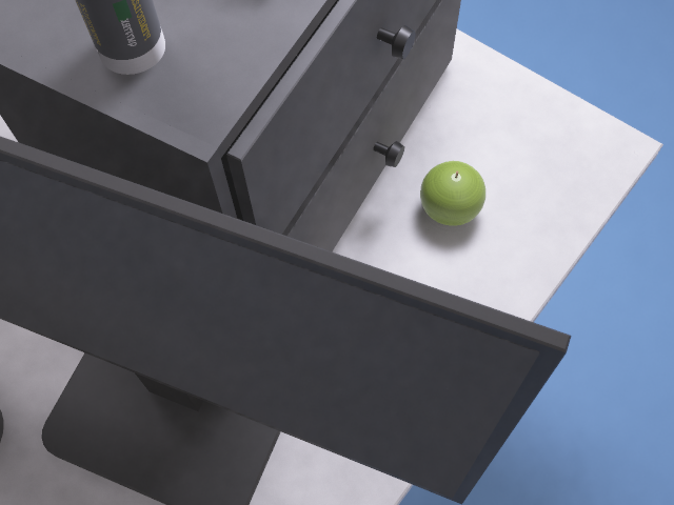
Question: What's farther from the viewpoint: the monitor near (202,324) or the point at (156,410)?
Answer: Checking the monitor near (202,324) against the point at (156,410), the farther from the camera turns out to be the point at (156,410).

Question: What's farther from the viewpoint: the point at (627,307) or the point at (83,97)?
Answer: Checking the point at (627,307) against the point at (83,97), the farther from the camera turns out to be the point at (627,307).

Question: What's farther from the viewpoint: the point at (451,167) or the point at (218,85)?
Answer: Checking the point at (451,167) against the point at (218,85), the farther from the camera turns out to be the point at (451,167).

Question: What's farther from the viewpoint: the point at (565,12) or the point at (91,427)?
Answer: Checking the point at (565,12) against the point at (91,427), the farther from the camera turns out to be the point at (565,12).

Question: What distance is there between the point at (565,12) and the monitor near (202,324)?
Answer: A straight line from the point at (565,12) to the monitor near (202,324) would be 186.4 cm long.

